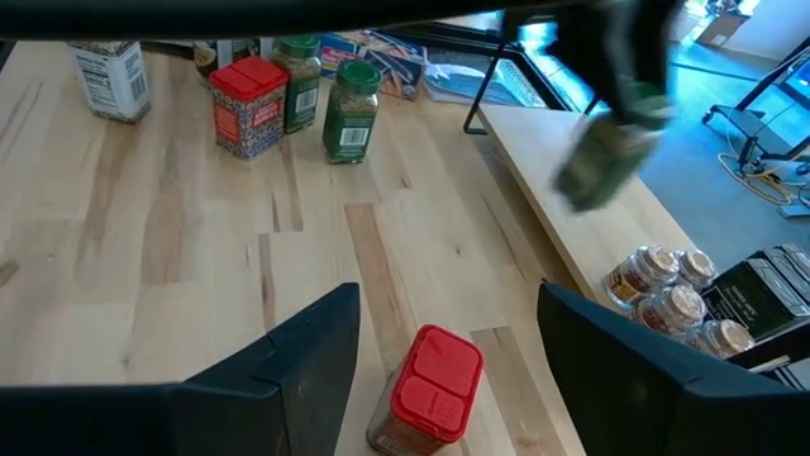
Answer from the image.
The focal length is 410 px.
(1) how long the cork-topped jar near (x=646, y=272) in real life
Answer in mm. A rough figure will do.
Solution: About 68 mm
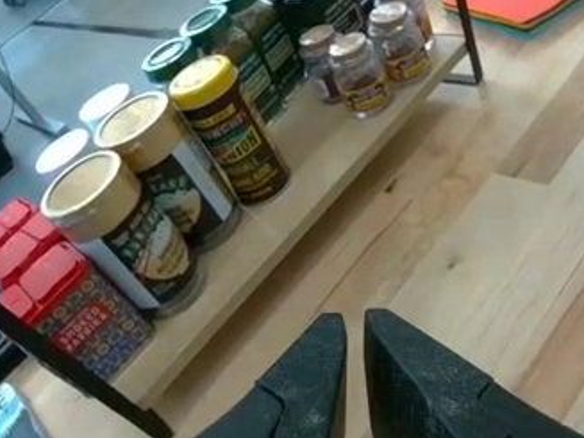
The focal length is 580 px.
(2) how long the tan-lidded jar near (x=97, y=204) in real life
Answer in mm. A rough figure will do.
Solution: About 120 mm
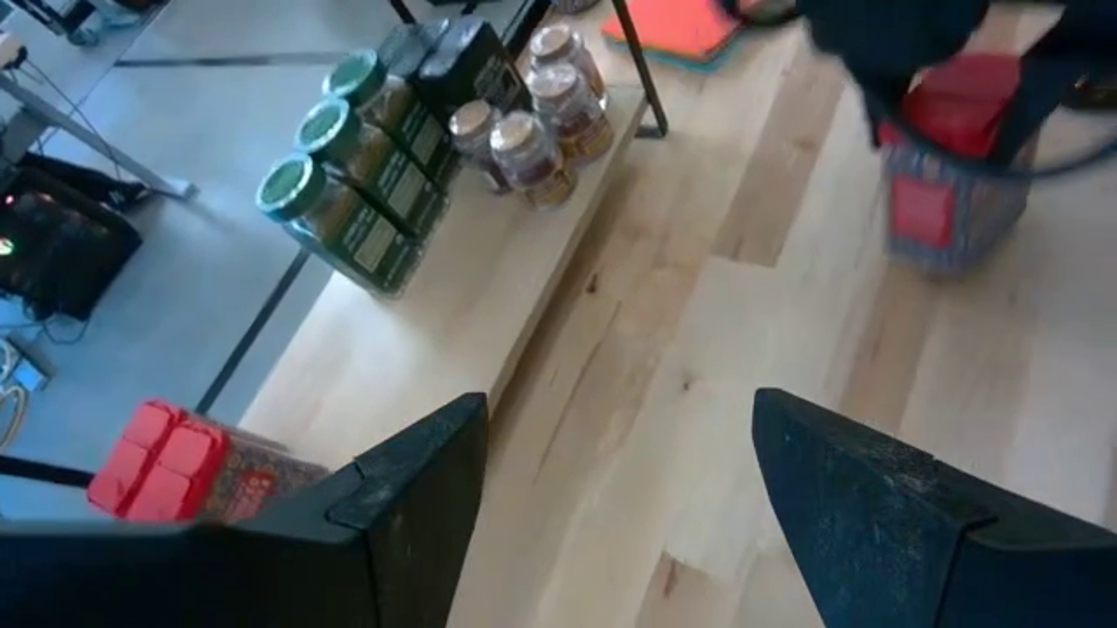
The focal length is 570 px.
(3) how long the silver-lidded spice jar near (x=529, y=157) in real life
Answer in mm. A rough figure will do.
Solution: About 65 mm
